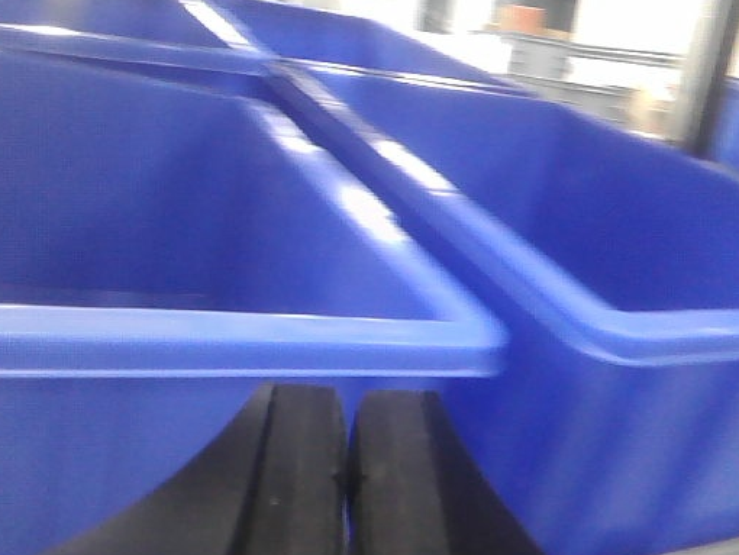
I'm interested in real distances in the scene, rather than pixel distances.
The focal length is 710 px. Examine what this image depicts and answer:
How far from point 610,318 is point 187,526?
27.7 centimetres

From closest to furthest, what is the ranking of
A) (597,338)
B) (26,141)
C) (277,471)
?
(277,471) < (597,338) < (26,141)

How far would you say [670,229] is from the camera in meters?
0.691

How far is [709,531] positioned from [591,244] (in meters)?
0.408

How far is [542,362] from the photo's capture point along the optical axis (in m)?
0.339

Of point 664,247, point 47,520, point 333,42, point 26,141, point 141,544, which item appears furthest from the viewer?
point 333,42

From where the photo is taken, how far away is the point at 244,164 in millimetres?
519

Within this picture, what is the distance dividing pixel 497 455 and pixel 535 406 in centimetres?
4.1

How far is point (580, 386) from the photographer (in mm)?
330

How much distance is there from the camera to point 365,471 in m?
0.092

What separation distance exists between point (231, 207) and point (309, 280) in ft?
0.538

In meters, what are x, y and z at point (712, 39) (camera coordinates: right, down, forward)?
(0.416, -0.290, 0.896)

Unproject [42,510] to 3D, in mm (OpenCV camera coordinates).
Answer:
(-112, 80, 243)

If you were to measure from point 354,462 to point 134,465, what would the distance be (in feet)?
0.569

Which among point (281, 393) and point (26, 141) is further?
point (26, 141)

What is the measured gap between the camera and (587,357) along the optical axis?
32.2 cm

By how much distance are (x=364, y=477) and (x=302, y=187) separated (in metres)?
0.342

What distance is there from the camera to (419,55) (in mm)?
954

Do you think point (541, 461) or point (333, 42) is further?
point (333, 42)

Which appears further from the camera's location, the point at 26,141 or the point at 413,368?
the point at 26,141

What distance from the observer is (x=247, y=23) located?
3.240ft

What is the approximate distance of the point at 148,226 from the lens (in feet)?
1.761

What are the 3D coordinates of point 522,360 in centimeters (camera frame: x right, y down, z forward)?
(7.3, 4.0, 34.9)
